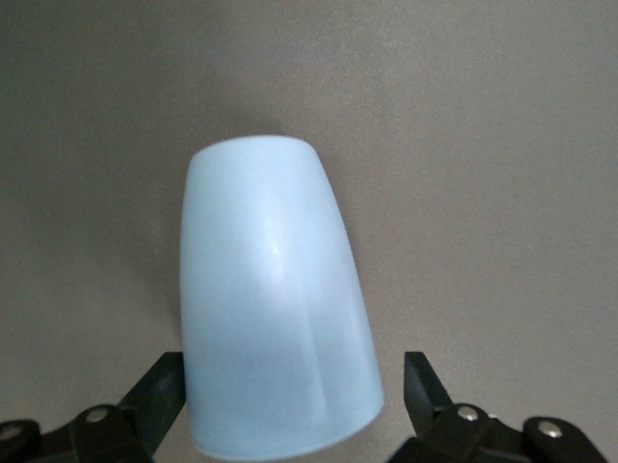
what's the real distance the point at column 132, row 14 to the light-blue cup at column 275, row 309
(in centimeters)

Just about 16.2 centimeters.

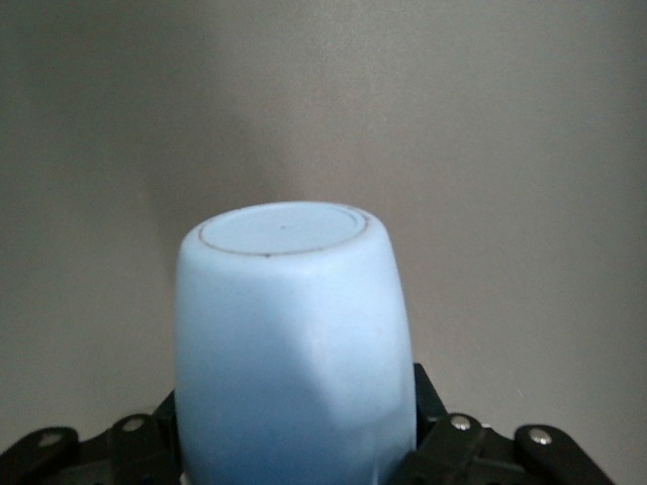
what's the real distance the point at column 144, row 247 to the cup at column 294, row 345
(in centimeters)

Just about 19.8 centimeters.

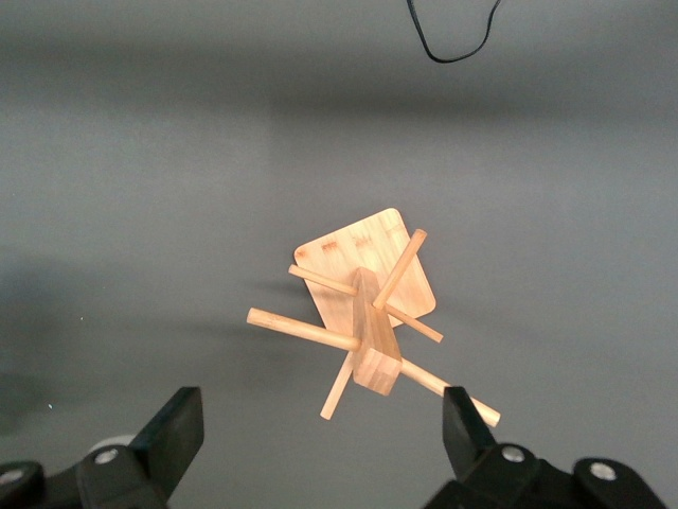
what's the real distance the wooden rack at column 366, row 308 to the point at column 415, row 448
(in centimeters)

Just about 40.8 centimeters.

